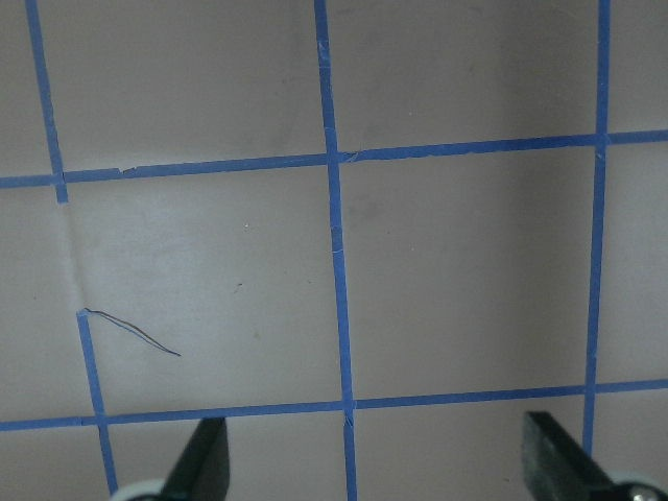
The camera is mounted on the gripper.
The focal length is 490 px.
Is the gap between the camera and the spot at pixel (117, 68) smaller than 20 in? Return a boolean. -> true
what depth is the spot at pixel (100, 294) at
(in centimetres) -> It's 45.7 cm away.
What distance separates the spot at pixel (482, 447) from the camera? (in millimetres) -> I'd say 489 mm.
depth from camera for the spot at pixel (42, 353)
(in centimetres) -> Its depth is about 46.8 cm.
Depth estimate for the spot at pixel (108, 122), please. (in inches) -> Estimated at 16.8 in.
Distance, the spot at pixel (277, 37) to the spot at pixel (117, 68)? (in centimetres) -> Roughly 14.0 cm in a straight line.
